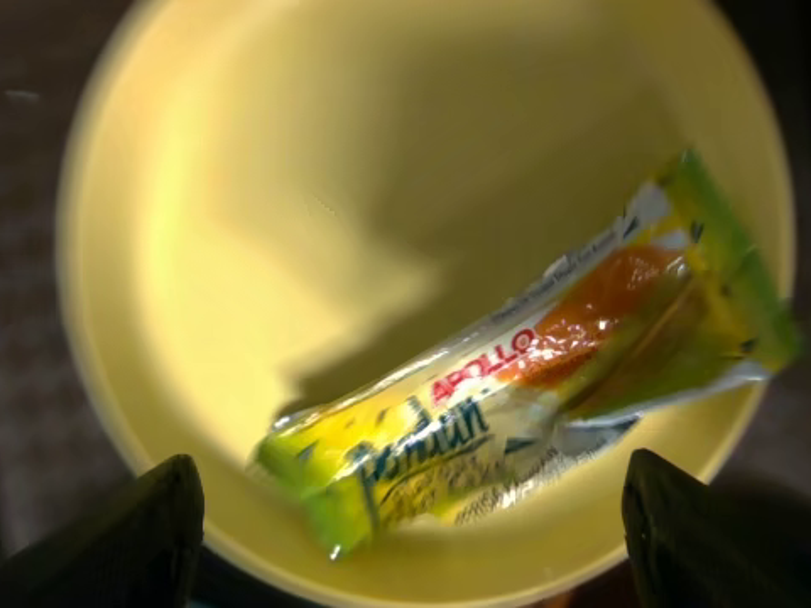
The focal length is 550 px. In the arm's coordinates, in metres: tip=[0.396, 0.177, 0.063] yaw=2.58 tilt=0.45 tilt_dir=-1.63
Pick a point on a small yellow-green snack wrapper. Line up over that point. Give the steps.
Small yellow-green snack wrapper: at (526, 406)
Where the gripper would land: (447, 425)
Offset right in the image ~ 0.021 m
Offset up in the image ~ 0.006 m
Image right, in the arm's axes = (cos(yaw), sin(yaw)) = (cos(2.58), sin(2.58)) = (-0.846, 0.533)
Image up, in the arm's axes = (-sin(yaw), cos(yaw)) = (-0.533, -0.846)
Move = offset right * image right + offset up * image up = 0.021 * (-0.846, 0.533) + 0.006 * (-0.533, -0.846) = (-0.021, 0.006) m
Target = tip + move = (0.396, 0.177) + (-0.021, 0.006) = (0.375, 0.183) m
Distance to move = sqrt((-0.021)**2 + 0.006**2) = 0.022 m
Lined up before moving (within 0.02 m)? 0.022 >= 0.02, so no
